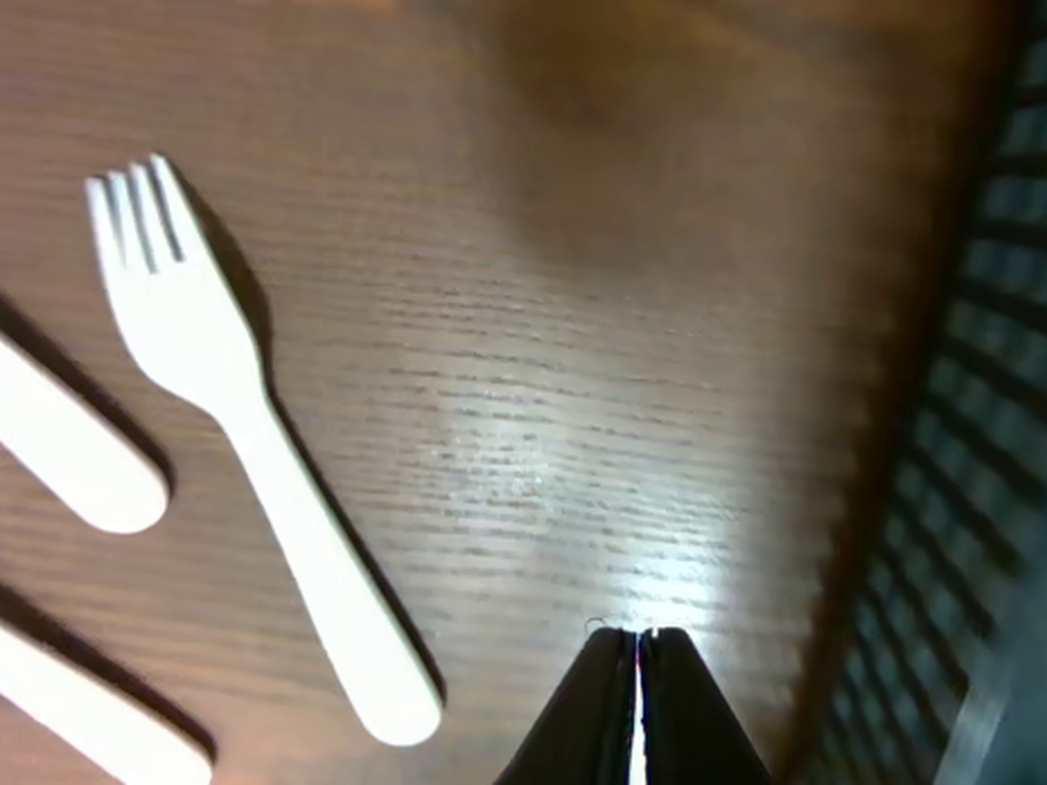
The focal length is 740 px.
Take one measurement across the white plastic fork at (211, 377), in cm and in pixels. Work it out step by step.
Real size ≈ 16.1 cm
Edges: (107, 173), (397, 744)
Size in pixels = √((397 - 107)² + (744 - 173)²) = 640 px
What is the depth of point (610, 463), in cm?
18.5
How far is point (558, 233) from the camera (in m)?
0.17
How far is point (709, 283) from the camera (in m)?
0.17
